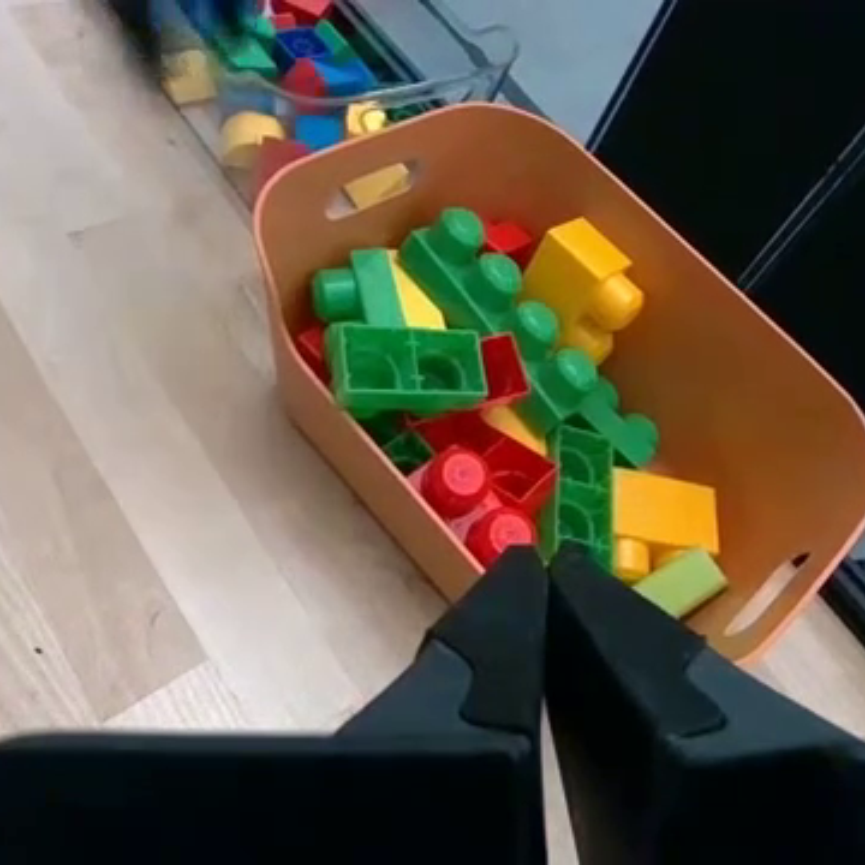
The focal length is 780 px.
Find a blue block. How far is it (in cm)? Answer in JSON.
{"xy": [315, 128], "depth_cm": 48.9}
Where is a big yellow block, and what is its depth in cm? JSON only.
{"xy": [577, 265], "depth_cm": 39.3}
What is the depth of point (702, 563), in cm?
38.1
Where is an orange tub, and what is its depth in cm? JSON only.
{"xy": [765, 428], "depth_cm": 38.8}
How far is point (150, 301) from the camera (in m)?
0.422
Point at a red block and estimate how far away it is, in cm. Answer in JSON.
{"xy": [508, 239], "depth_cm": 42.9}
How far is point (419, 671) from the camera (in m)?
0.067
